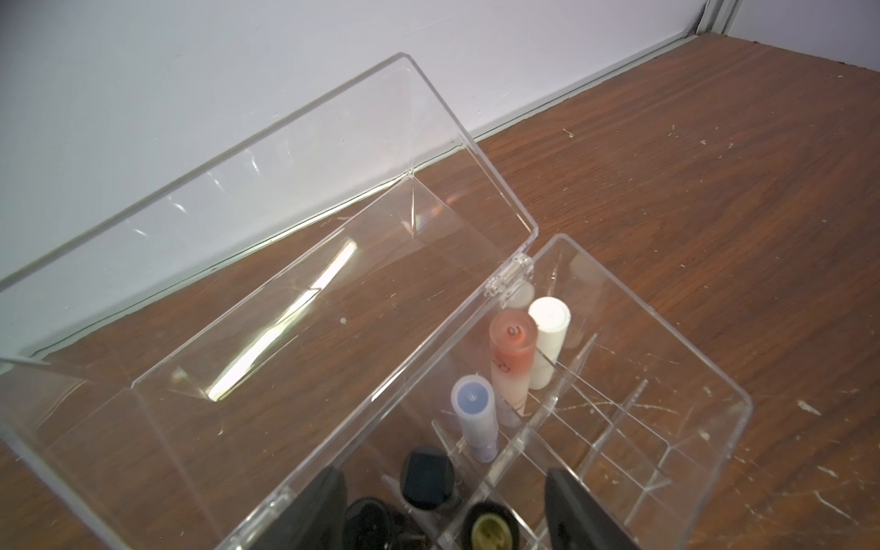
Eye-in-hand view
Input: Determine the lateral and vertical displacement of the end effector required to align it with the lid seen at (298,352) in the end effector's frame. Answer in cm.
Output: 11 to the left / 6 down
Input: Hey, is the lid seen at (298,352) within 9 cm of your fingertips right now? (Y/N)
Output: N
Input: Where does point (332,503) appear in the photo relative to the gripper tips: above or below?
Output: below
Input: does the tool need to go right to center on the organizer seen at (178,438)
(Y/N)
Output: N
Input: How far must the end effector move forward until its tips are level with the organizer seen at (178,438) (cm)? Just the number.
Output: 9
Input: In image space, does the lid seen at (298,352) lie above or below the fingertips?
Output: above
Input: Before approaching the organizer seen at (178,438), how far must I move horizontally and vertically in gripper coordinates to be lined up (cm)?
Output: 19 to the left / 10 down
